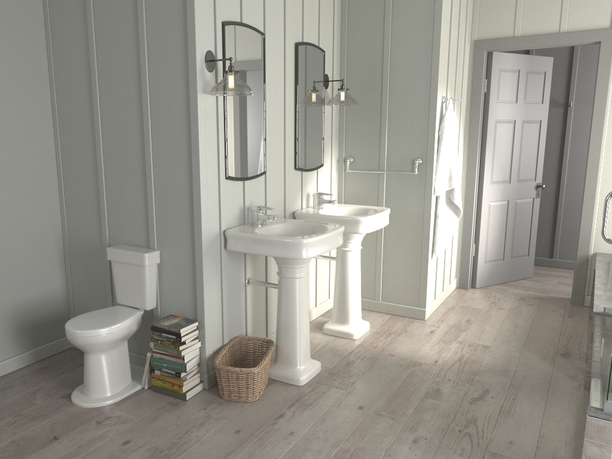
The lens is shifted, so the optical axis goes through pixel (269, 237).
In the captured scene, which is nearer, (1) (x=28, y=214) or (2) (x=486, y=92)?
(1) (x=28, y=214)

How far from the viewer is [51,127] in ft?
10.9

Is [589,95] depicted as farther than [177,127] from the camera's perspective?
Yes

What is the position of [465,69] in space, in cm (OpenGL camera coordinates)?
(167, 142, -447)

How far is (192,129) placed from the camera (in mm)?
2753

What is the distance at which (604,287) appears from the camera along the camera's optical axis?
132 inches

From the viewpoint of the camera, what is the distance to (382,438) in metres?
2.53

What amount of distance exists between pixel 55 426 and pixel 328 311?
2317 millimetres

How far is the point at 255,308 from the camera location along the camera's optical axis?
11.1 ft

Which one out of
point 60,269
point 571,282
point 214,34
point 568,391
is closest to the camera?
point 214,34

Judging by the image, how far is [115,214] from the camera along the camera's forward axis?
3.19m

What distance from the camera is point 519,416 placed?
2.72 metres

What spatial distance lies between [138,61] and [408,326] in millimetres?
2635

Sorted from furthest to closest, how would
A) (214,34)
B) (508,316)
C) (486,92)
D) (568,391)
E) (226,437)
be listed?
(486,92)
(508,316)
(568,391)
(214,34)
(226,437)

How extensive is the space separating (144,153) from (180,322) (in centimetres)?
97

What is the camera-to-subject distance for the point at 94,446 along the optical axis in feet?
8.13

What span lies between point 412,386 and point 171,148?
6.28ft

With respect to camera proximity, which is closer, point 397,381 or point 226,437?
point 226,437

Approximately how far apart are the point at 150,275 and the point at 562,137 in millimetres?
4587

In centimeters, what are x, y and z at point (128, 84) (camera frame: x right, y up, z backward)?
(-78, 86, -295)

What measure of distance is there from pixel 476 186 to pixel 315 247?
2551 mm

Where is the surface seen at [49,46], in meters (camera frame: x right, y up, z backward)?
(-1.34, 1.17, -3.23)

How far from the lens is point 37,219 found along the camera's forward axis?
3.31 meters
